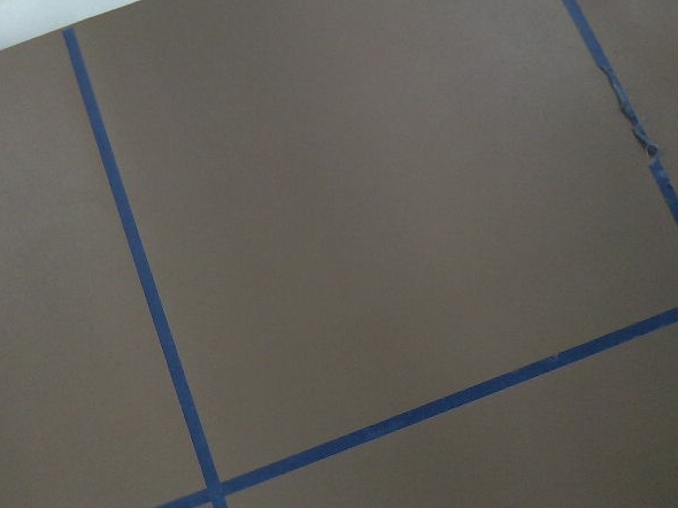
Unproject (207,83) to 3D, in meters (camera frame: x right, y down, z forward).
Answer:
(-0.108, -0.140, 0.443)

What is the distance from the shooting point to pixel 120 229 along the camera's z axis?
42.3 centimetres

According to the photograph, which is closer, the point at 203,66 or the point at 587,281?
the point at 587,281

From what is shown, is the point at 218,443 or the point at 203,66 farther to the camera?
the point at 203,66

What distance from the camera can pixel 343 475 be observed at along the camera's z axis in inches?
15.08

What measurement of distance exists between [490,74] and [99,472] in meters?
0.430

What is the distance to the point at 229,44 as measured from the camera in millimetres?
448

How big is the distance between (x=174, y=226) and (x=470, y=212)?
23.2cm

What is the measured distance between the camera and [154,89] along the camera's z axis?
0.443 m

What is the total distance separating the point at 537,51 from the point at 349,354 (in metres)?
0.288

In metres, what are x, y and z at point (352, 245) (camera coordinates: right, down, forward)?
(0.010, -0.007, 0.413)

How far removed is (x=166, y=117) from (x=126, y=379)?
8.25 inches

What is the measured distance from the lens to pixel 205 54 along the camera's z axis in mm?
448

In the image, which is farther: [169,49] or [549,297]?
[169,49]

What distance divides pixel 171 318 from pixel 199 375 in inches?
1.89

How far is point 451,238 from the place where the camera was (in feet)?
1.349

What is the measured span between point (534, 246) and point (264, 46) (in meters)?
0.272

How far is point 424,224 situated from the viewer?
41.4cm

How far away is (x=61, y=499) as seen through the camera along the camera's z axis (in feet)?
1.273

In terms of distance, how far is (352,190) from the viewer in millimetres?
421

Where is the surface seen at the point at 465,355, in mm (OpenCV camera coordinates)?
(94, 76, 395)
